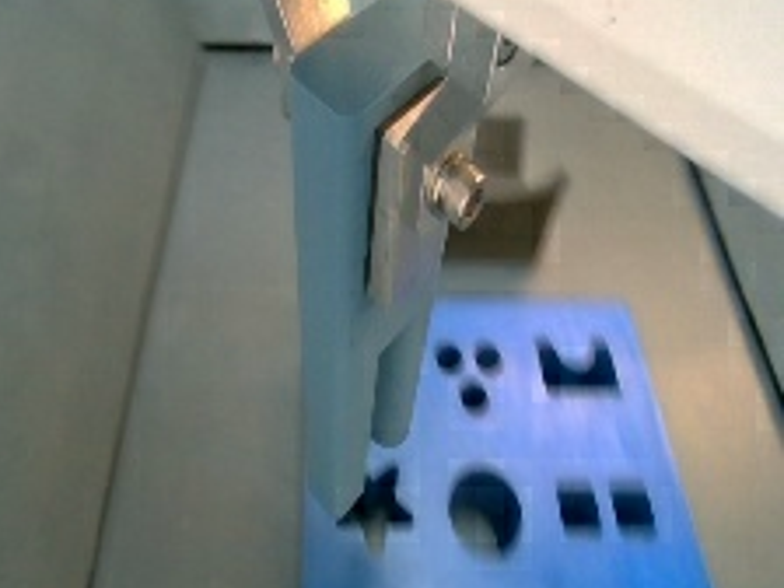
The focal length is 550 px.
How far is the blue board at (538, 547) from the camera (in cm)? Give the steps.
True size: about 22.5 cm
Edges: (306, 547), (698, 547)
Apparent size = 698 - 306 = 392 px
Depth = focal length * true size / apparent size = 550 * 22.5 / 392 = 31.6 cm
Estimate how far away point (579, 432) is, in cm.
34.4
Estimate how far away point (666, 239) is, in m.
0.48
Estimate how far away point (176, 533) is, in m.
0.37
